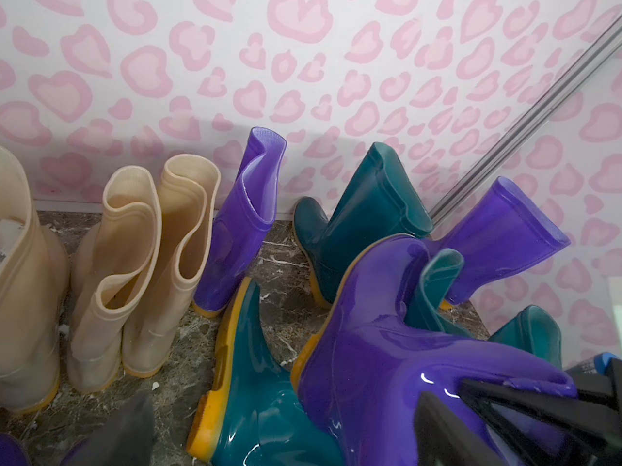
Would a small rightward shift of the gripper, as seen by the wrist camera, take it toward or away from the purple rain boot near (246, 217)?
away from
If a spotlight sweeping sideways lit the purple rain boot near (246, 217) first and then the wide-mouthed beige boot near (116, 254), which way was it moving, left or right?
left
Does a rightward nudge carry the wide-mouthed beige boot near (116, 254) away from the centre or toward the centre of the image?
toward the centre
